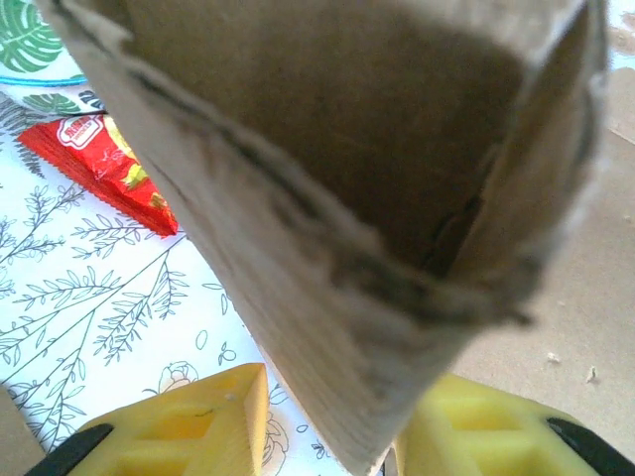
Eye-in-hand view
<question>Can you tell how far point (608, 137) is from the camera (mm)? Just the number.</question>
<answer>275</answer>
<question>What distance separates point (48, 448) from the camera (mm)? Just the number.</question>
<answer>142</answer>
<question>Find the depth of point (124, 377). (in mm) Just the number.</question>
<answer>157</answer>
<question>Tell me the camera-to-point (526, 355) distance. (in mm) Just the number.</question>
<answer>190</answer>
